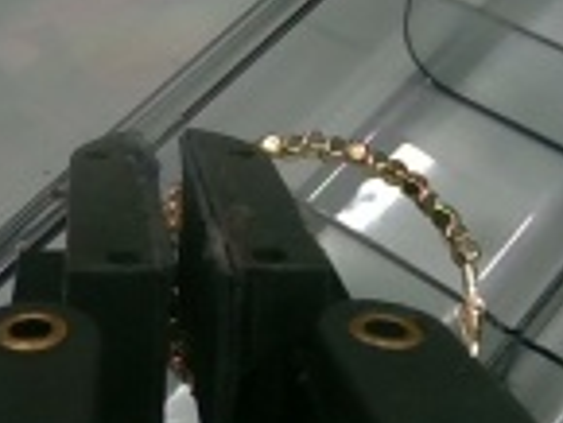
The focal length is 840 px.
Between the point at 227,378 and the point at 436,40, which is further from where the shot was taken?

The point at 436,40

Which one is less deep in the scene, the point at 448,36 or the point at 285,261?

The point at 285,261

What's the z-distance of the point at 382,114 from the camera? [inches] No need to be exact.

8 inches

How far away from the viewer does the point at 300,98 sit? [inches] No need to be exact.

8 inches

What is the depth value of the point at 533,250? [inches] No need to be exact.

7 inches

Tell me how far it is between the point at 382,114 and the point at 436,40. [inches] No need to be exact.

1 inch

